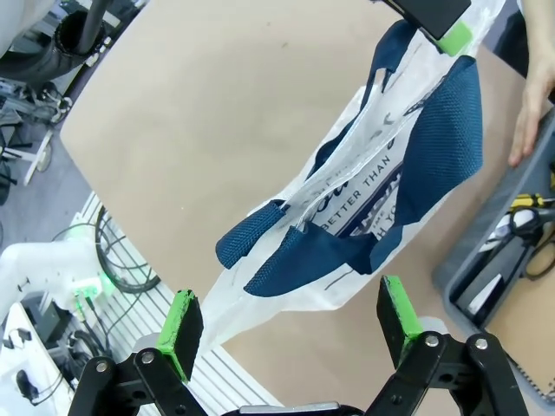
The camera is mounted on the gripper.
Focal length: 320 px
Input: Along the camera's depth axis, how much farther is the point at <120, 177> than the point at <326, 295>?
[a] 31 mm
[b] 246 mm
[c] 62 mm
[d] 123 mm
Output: d
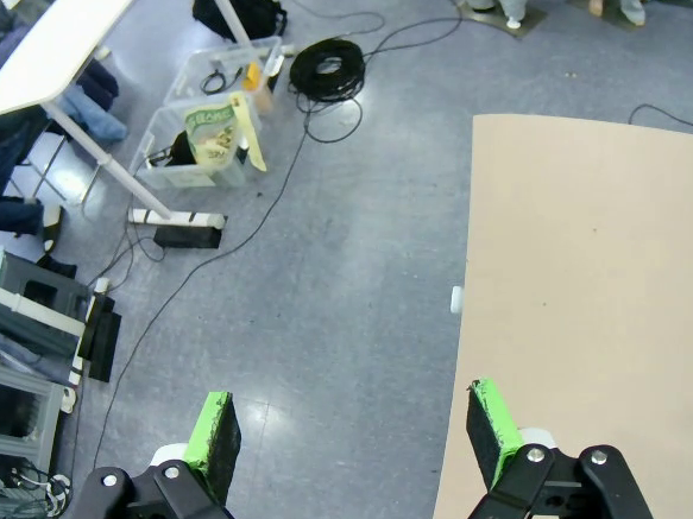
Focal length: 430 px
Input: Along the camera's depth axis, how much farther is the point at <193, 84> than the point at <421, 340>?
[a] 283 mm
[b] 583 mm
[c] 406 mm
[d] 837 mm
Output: d
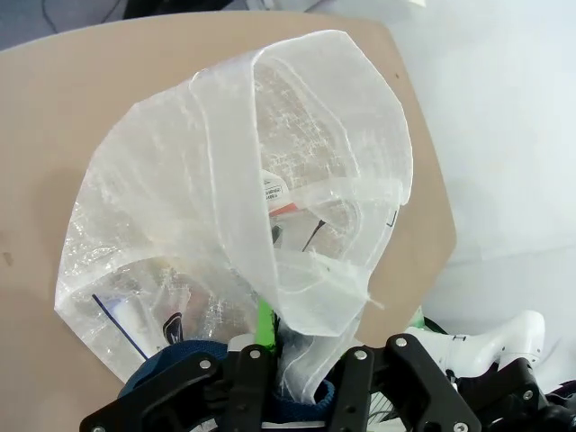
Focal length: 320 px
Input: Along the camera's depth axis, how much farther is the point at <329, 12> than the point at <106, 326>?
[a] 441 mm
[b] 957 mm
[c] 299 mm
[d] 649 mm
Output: b
